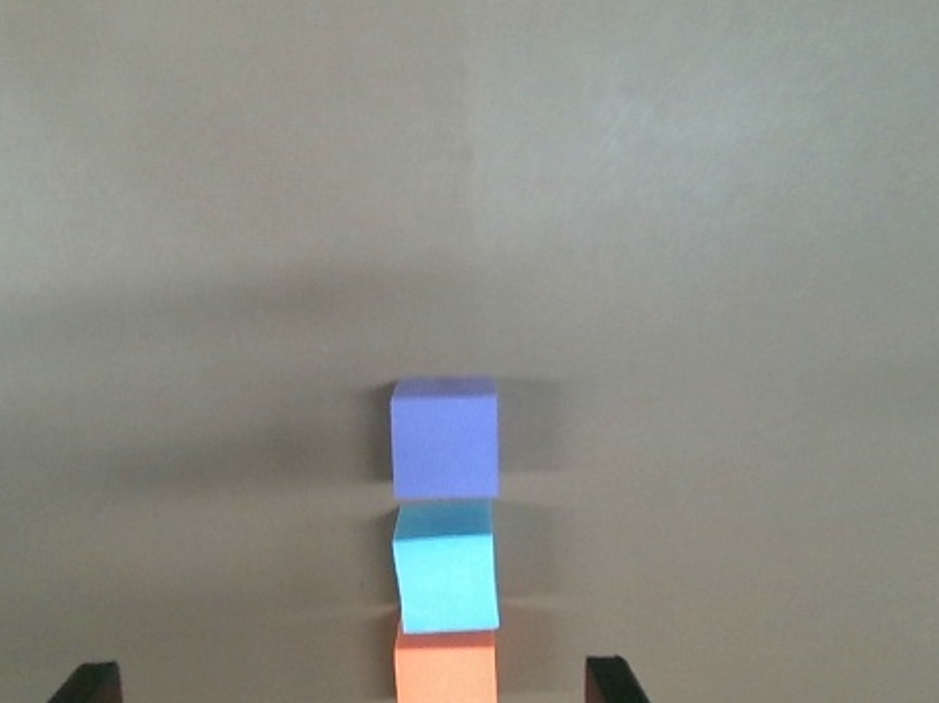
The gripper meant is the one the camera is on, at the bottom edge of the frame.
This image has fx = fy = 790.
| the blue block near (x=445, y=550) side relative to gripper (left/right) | right |
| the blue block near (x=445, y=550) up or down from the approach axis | down |
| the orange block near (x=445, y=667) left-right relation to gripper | right |
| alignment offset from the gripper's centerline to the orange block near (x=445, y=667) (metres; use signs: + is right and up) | (0.037, -0.148) |
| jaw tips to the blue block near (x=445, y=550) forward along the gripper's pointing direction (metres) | 0.296 |
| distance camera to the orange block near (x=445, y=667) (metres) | 0.478 |
